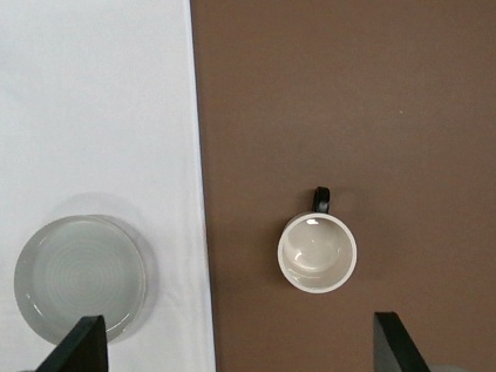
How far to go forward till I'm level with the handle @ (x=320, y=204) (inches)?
about 16.9 in
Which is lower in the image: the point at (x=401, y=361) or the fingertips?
the point at (x=401, y=361)
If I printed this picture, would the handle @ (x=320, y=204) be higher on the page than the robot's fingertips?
yes
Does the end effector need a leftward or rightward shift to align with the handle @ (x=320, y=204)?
right
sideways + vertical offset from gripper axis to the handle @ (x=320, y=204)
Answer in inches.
3.2 in right, then 2.1 in down
